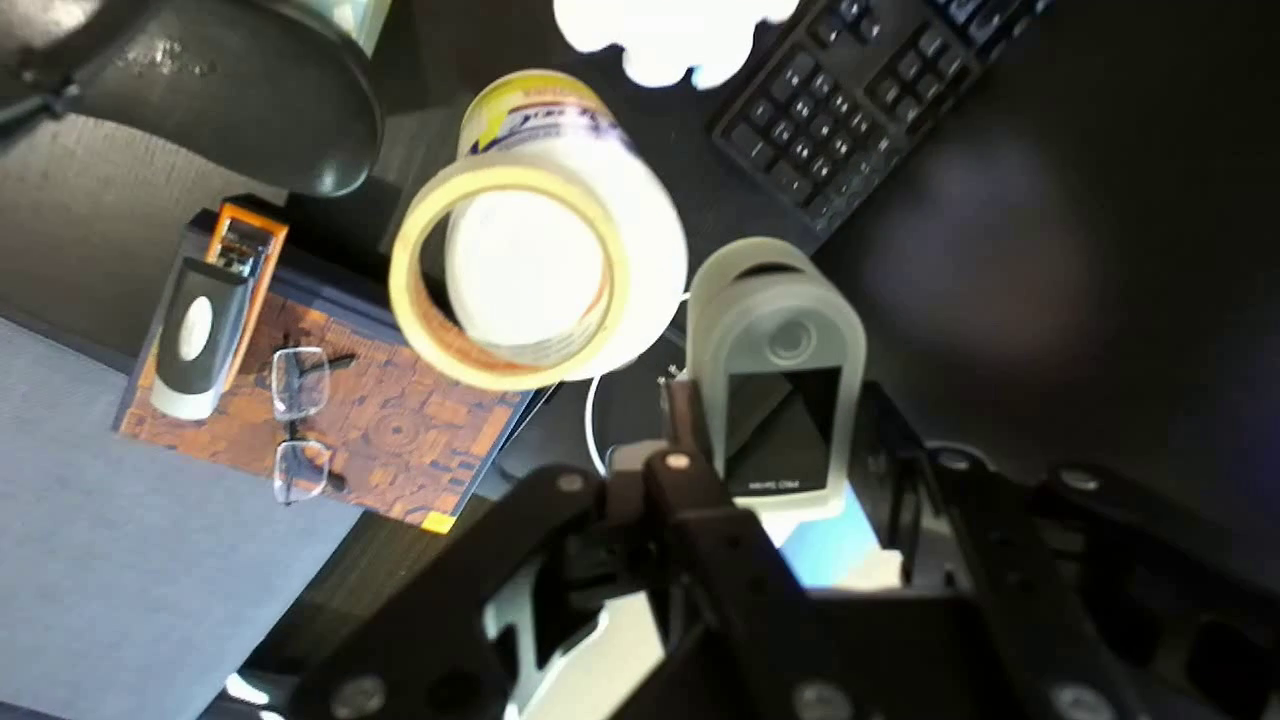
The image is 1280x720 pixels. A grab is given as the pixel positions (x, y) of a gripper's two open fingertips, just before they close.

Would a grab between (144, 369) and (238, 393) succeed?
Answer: Yes

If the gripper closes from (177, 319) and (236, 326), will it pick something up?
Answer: No

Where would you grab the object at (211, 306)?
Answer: [[144, 319], [257, 352]]

